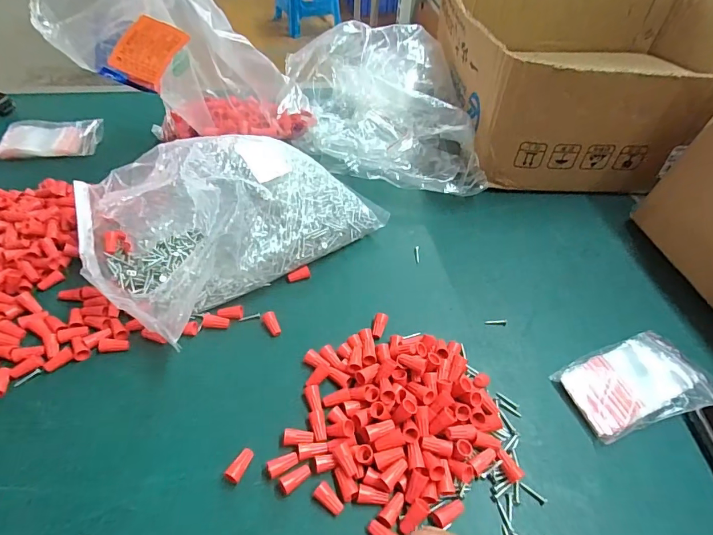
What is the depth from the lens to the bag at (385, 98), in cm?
56.3
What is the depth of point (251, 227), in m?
0.362
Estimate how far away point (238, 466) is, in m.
0.298
